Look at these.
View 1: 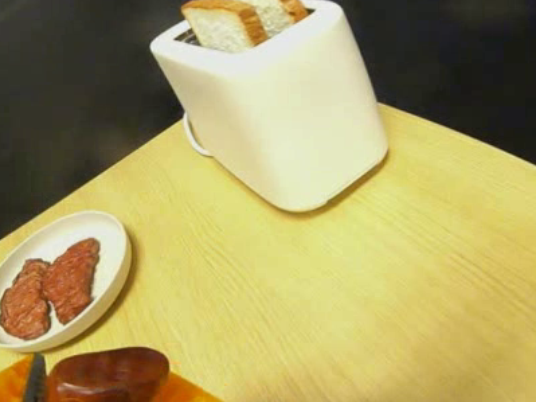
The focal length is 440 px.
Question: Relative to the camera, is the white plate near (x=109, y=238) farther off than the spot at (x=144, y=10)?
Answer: No

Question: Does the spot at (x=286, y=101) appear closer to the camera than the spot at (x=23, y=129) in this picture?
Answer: Yes

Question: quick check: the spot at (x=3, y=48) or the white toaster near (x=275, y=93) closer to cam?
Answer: The white toaster near (x=275, y=93)

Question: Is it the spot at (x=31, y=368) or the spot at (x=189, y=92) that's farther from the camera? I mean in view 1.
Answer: The spot at (x=189, y=92)

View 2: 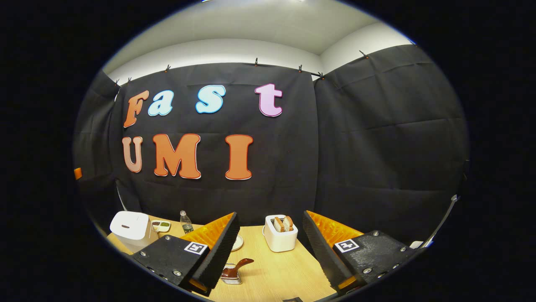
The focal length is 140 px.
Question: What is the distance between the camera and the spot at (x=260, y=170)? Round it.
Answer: 0.82 meters

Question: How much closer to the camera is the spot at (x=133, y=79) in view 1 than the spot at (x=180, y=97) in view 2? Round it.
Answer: 0.10 meters

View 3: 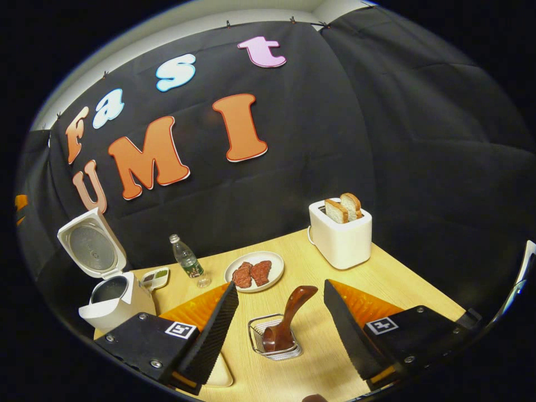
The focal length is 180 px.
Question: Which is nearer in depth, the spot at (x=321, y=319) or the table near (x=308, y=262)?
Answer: The spot at (x=321, y=319)

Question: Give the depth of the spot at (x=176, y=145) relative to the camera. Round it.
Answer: 0.60 meters

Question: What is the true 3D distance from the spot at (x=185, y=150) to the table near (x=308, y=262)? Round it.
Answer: 0.63 meters

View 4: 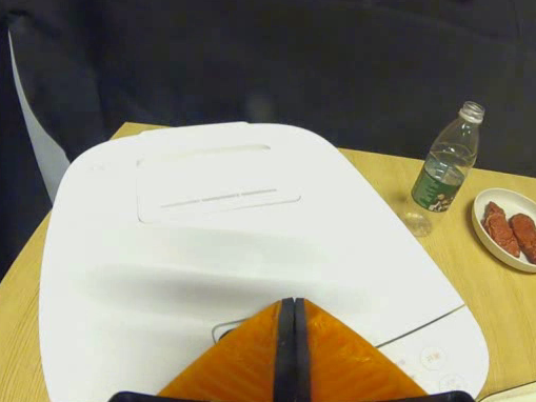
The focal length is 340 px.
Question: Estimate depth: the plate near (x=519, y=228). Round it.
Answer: 0.45 meters

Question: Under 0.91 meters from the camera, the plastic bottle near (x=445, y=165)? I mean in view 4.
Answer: Yes

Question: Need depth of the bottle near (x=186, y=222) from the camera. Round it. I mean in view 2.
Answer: 0.49 meters

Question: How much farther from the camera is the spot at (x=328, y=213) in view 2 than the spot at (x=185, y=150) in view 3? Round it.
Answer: 0.13 meters

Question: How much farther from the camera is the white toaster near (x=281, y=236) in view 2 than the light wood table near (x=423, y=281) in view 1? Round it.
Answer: 0.19 meters

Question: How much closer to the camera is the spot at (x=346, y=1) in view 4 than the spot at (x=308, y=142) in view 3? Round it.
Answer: 0.23 meters

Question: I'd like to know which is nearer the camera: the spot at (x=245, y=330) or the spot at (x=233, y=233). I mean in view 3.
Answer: The spot at (x=245, y=330)

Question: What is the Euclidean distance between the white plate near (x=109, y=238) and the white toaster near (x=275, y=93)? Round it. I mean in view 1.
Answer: 0.26 meters

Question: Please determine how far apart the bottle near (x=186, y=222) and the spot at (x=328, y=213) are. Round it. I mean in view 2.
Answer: 0.84 meters

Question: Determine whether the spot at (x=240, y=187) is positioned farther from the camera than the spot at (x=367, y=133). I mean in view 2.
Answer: Yes

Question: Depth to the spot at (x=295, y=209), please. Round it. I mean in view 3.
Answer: 0.75 meters

